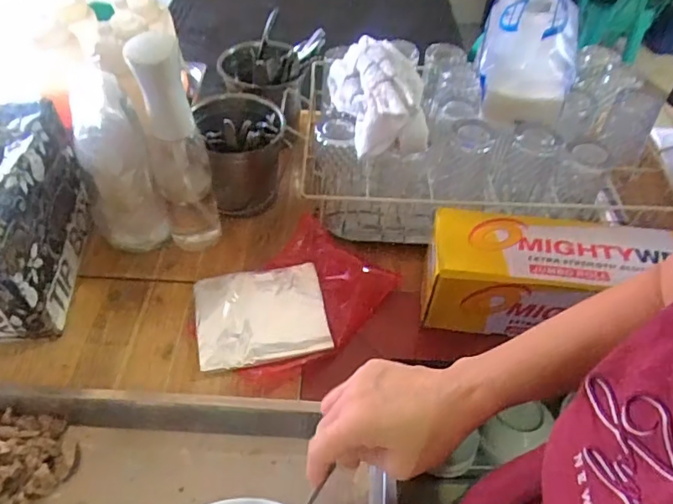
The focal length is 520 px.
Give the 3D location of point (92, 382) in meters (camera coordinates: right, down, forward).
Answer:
(-0.265, 0.142, 0.568)

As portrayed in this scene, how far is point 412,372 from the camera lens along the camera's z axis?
38.4 centimetres

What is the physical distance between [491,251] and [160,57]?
401 mm

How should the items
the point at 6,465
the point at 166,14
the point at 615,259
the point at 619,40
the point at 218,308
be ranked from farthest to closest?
the point at 619,40, the point at 166,14, the point at 218,308, the point at 615,259, the point at 6,465

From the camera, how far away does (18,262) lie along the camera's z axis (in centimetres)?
51.9

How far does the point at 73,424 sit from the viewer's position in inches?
20.85

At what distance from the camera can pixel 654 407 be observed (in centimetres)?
23.2

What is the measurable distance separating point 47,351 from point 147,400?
0.17 metres

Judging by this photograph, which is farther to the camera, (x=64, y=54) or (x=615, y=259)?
(x=64, y=54)

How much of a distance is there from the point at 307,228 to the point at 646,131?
0.48 metres

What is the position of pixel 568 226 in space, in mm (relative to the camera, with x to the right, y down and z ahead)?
(276, -30, 613)

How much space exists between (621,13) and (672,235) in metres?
2.00

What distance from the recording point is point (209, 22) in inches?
52.05

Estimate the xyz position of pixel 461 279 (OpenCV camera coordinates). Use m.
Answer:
(0.135, 0.030, 0.560)

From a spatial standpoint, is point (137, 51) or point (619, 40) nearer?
point (137, 51)

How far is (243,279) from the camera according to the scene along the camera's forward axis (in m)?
0.67

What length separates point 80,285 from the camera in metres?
0.66

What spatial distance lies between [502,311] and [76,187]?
559mm

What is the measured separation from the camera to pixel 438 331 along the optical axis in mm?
640

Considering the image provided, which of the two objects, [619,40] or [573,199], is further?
[619,40]

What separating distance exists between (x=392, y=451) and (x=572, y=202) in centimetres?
47.2

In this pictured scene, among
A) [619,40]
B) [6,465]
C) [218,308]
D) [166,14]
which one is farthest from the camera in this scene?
[619,40]

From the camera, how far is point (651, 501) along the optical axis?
20.6cm
